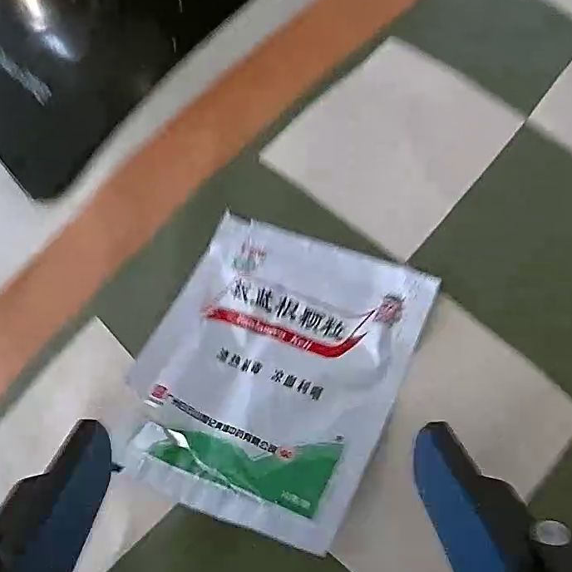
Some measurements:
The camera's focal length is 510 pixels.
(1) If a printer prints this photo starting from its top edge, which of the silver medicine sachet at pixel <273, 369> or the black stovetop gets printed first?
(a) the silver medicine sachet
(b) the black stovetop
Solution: b
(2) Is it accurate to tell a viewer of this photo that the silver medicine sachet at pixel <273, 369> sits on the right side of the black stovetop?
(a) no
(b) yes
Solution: b
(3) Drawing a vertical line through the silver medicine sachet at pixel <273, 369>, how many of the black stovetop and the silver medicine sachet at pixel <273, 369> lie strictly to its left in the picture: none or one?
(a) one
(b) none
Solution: a
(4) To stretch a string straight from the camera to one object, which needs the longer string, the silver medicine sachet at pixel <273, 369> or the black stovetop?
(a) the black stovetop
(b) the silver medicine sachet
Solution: a
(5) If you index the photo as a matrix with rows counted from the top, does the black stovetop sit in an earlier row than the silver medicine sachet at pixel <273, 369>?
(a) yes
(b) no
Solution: a
